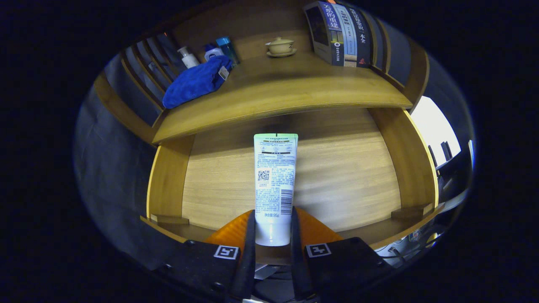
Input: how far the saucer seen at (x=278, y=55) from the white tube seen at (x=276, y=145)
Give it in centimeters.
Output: 35.5 centimeters.
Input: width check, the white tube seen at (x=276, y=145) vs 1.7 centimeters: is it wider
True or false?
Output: True.
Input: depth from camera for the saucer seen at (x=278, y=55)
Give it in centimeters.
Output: 28.4 centimeters.
